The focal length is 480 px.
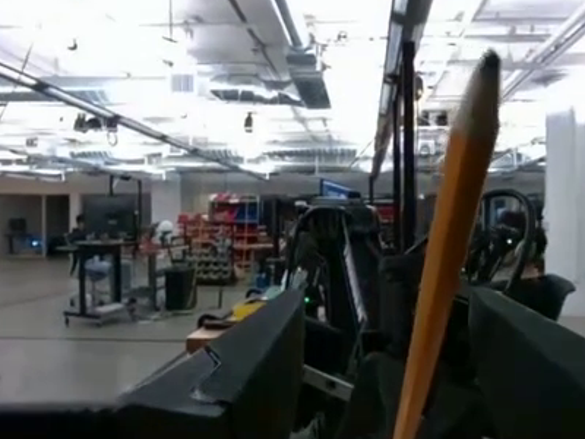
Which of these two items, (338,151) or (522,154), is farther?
(338,151)

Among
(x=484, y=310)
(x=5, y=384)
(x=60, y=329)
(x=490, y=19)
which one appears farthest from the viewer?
(x=60, y=329)

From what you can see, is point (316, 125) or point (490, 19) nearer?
point (490, 19)

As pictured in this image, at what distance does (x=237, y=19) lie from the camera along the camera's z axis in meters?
4.13

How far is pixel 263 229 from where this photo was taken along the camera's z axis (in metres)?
5.74

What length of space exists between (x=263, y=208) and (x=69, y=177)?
2.28 m

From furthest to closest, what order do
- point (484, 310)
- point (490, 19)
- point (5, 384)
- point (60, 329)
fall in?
point (60, 329) > point (490, 19) > point (5, 384) > point (484, 310)

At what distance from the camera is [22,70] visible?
4765 millimetres

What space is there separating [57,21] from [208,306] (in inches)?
122.41

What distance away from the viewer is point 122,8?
4.03 metres

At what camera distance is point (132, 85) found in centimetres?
518.9

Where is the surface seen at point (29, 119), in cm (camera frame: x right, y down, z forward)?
(-276.8, -106.3, 544.7)

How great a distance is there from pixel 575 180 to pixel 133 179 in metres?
4.66

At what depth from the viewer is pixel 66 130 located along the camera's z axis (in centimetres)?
559.4

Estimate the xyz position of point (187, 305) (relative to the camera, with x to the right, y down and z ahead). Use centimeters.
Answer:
(-118.7, 99.5, 566.2)

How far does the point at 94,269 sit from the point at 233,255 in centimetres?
150.6

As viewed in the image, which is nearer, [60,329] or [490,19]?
[490,19]

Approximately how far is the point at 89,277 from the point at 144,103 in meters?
2.07

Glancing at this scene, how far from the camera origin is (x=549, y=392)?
67 millimetres

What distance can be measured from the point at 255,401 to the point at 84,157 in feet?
20.32

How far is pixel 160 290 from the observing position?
19.016ft

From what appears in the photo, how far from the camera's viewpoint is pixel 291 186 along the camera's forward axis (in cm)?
581.2

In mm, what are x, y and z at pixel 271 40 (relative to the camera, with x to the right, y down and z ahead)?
(-177, -1615, 4368)
